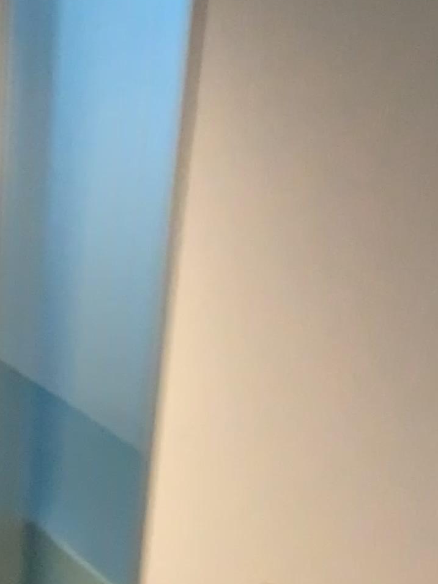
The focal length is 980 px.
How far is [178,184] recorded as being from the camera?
3.59 feet

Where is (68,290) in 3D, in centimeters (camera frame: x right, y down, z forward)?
(-24, 0, 153)

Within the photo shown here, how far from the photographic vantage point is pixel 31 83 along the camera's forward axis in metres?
1.52

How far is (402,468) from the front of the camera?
909 mm

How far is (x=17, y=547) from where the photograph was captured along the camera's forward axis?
1.65 meters

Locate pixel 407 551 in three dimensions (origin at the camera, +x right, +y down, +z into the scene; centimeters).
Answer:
(18, 24, 92)

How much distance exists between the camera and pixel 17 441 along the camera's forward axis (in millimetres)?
1603

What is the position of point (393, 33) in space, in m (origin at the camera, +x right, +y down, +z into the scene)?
(0.15, -0.23, 0.90)

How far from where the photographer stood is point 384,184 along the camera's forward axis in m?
0.92

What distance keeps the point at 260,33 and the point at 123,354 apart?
583 millimetres

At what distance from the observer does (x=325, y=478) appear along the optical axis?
1.00 metres

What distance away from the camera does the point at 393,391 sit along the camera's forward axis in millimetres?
916

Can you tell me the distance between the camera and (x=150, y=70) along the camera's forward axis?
1170 mm

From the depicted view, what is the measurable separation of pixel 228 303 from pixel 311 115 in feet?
0.76
